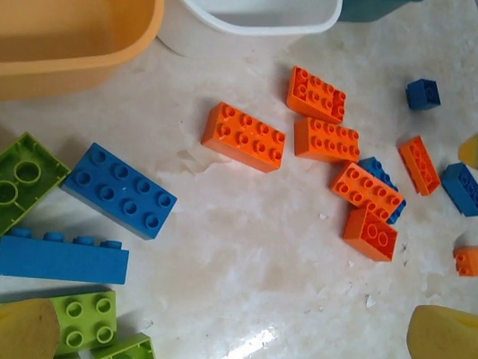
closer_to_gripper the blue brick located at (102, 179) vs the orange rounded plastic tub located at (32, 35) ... The blue brick.
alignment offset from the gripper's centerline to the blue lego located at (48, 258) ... Left by 9.5cm and down by 3.8cm.
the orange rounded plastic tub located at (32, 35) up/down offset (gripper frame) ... Up by 6.4cm.
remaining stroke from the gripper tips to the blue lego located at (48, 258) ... 7.7cm.
